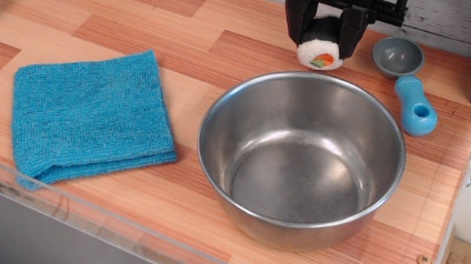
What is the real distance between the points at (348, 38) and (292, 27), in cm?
4.1
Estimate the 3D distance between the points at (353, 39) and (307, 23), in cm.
4.0
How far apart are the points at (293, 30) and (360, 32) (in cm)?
5.1
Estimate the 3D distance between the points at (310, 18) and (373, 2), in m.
0.058
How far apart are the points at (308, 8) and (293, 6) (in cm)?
1.3
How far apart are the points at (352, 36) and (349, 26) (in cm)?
0.9
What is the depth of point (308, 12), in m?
0.477
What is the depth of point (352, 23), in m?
0.452
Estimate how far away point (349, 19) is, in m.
0.451
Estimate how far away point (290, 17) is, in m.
0.474
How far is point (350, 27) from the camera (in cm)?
45.5
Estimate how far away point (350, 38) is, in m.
0.463
